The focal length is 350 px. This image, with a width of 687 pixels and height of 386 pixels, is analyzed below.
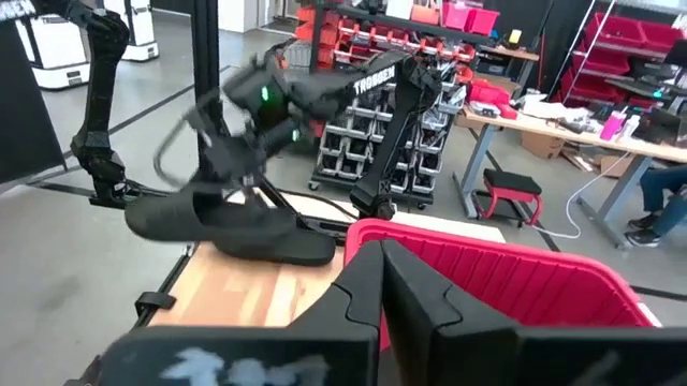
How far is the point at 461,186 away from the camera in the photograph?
2856 millimetres

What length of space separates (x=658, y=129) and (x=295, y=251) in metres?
2.814

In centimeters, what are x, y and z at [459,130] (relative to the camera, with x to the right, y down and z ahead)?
(137.6, -77.7, 412.4)

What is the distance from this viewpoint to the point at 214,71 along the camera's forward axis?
2.078 ft

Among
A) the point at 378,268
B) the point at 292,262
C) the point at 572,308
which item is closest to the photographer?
the point at 378,268

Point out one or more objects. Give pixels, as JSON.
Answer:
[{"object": "slide", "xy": [232, 232]}]

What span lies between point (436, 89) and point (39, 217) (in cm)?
225.7

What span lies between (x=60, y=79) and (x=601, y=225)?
511.4cm

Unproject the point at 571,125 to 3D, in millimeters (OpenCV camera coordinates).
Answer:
(1496, -458, 2263)

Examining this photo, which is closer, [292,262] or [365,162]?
[292,262]

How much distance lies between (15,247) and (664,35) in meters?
6.012

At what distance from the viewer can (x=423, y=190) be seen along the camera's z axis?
100.68 inches

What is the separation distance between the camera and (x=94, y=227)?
6.199ft

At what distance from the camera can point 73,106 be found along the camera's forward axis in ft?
10.183

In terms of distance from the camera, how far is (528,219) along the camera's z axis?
260.5 centimetres

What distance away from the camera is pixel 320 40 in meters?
2.420

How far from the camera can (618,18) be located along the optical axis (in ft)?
12.778
